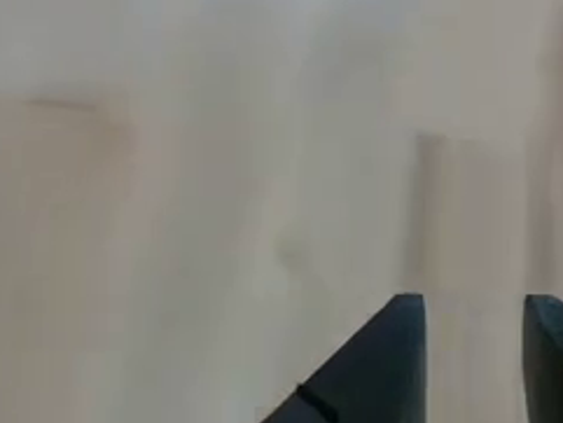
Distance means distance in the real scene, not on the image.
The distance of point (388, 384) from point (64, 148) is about 0.187m.
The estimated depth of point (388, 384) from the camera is 0.077m.
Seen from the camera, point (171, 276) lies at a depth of 0.233m.
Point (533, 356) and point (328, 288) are 0.134m apart.
